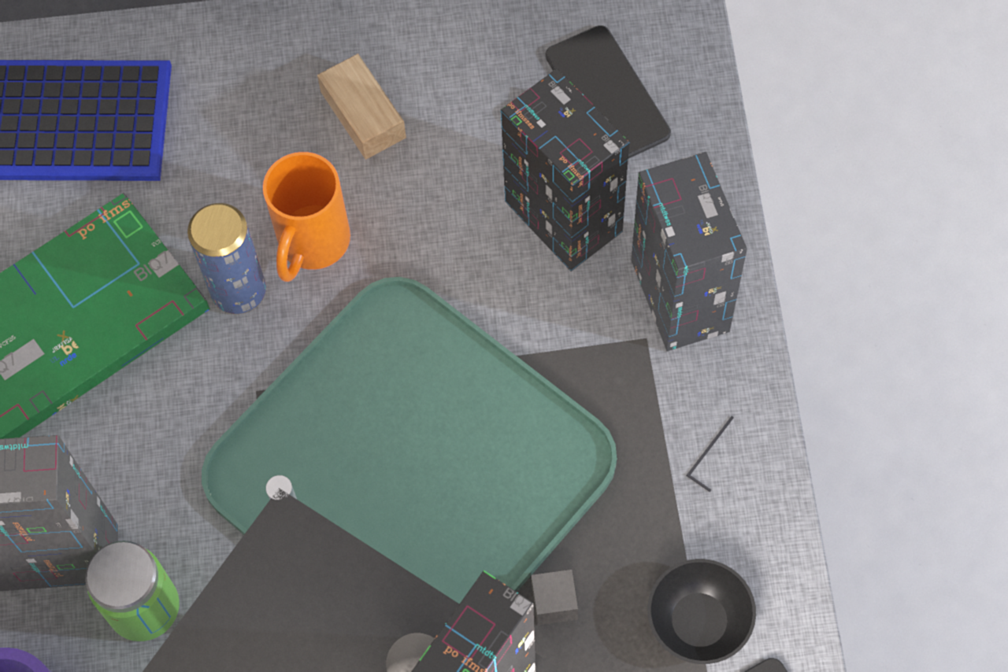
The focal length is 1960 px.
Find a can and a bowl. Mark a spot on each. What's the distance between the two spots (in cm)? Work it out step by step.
Can: at (227, 257), depth ~ 173.0 cm
Bowl: at (702, 611), depth ~ 171.5 cm
Difference in the image plane ~ 52.2 cm
Depth difference = 173.0 - 171.5 = 1.5 cm
Straight-line distance = sqrt(difference in the image plane**2 + depth difference**2) = sqrt(52.2**2 + 1.5**2) = 52.2 cm
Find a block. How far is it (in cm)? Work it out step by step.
Location: (361, 106)
Edge pixels: (334, 65), (388, 146)
Span in the image = sqrt((388 - 334)**2 + (146 - 65)**2) = 97 px
Actual span ~ 9.7 cm
Depth = focal length * actual span / span in the image = 1960 * 9.7 / 97 = 196.0 cm
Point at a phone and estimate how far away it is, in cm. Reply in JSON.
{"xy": [610, 86], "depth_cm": 192.3}
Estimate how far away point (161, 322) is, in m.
1.82
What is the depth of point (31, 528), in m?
1.59
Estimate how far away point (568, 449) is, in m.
1.78
